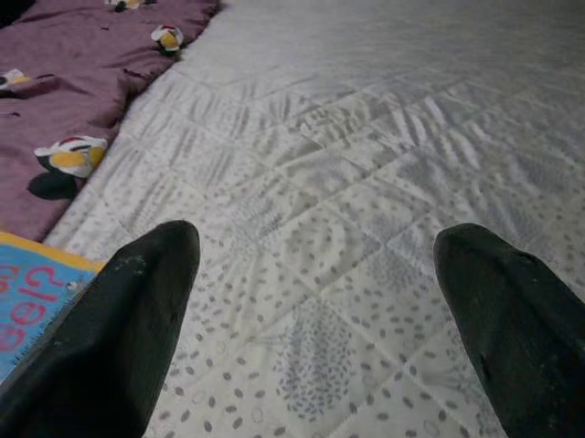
- Which has more distance from the camera: the surface at (345, 29) or the surface at (256, 228)? Reply in plain English.
- Of the pair the surface at (256, 228) and the surface at (345, 29), the one farther out is the surface at (345, 29).
- Which one is deeper in the image, the surface at (256, 193) or the surface at (359, 270)? Reply in plain English.
- Of the surface at (359, 270) and the surface at (256, 193), the more remote from the camera is the surface at (256, 193).
- How far back from the lens is the surface at (468, 316)? Reply in plain English.
- Seen from the camera, the surface at (468, 316) lies at a depth of 0.085 m.
